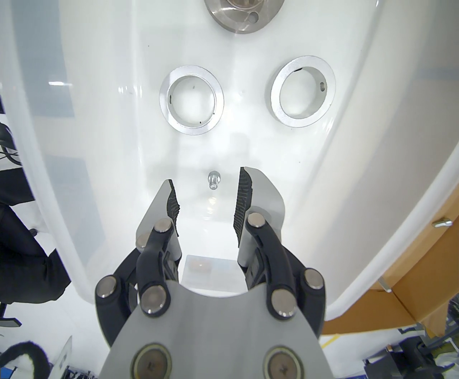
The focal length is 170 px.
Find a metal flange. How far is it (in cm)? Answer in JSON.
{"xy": [244, 14], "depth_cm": 10.7}
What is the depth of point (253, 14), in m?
0.107
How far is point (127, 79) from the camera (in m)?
0.136
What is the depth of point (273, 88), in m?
0.126
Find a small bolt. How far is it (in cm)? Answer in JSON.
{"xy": [213, 178], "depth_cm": 17.2}
